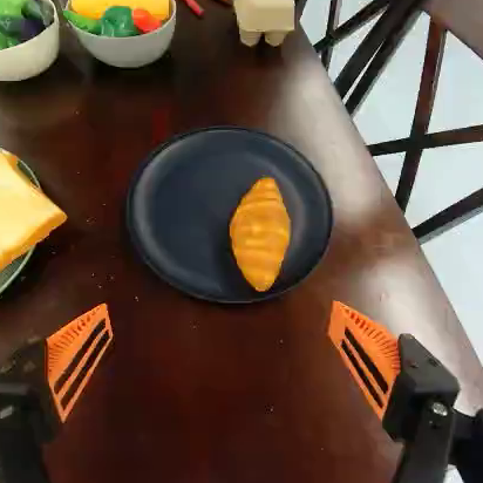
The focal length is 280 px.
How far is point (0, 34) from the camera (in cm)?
35.8
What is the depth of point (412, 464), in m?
0.087
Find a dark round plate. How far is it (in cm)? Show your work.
Pixel: (172, 216)
Edge pixels: (126, 215), (332, 215)
Size in the image = 332 - 126 = 206 px
True size ≈ 25.6 cm
Distance = focal length × true size / size in the image = 280 × 25.6 / 206 = 34.8 cm
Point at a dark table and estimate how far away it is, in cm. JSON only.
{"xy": [184, 433], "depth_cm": 26.5}
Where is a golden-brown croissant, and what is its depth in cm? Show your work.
Pixel: (260, 232)
Edge pixels: (229, 234), (290, 234)
Size in the image = 290 - 229 = 61 px
True size ≈ 6.8 cm
Distance = focal length × true size / size in the image = 280 × 6.8 / 61 = 31.2 cm
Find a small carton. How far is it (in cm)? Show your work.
Pixel: (263, 7)
Edge pixels: (233, 7), (294, 7)
Size in the image = 294 - 233 = 61 px
True size ≈ 10.4 cm
Distance = focal length × true size / size in the image = 280 × 10.4 / 61 = 47.7 cm
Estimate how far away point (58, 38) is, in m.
0.413
